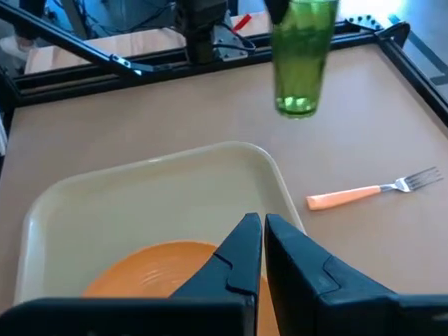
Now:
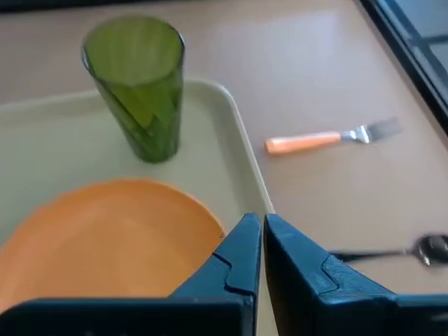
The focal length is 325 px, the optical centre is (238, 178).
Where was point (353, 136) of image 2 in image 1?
[393, 186]
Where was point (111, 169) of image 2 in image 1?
[166, 229]
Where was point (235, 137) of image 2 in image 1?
[278, 194]
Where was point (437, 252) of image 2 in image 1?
out of view
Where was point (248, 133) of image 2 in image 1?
[290, 189]
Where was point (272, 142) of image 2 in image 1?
[313, 198]
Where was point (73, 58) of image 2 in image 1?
[129, 129]
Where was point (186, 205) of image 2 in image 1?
hidden
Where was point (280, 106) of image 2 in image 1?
[318, 161]
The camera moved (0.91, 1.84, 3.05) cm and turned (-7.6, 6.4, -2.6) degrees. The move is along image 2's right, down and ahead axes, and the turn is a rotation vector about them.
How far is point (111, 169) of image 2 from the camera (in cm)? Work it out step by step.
Match in image 1: (166, 229)
Lens distortion: small
With the camera's turn undone = (166, 229) rotated by (7.6, -6.4, 2.6) degrees = (126, 182)
Parallax in x = 126 - 111 = 15 px
Pixels from centre = 126 - 238 = -112 px
Depth = (focal length · move right - pixels from centre · move ahead) / parallax = (325 · 0.91 - (-112) · 3.05) / 15 = (295.75 - (-341.6)) / 15 = 637.35 / 15 = 42.5 cm
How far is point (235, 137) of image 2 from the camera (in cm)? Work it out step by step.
Match in image 1: (278, 194)
Lens distortion: small
With the camera's turn undone = (278, 194) rotated by (7.6, -6.4, 2.6) degrees = (242, 152)
Parallax in y = 152 - 137 = 15 px
Pixels from centre = 152 - 178 = -26 px
Depth = (focal length · move down - pixels from centre · move ahead) / parallax = (325 · 1.84 - (-26) · 3.05) / 15 = (598 - (-79.3)) / 15 = 677.3 / 15 = 45.2 cm
